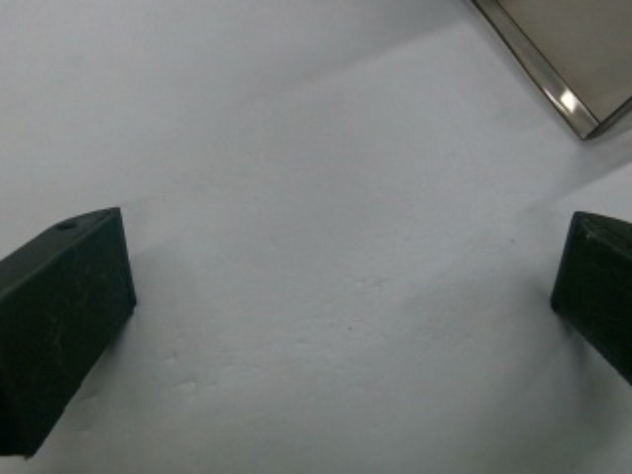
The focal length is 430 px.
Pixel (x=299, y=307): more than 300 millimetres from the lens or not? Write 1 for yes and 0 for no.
0
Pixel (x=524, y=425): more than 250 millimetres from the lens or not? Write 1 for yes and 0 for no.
0
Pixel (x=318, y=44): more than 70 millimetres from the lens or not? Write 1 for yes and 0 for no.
1
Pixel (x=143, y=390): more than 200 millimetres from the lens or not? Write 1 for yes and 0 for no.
0
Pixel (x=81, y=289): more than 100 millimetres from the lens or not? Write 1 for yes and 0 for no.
0
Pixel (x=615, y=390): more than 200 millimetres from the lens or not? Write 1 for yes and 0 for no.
0
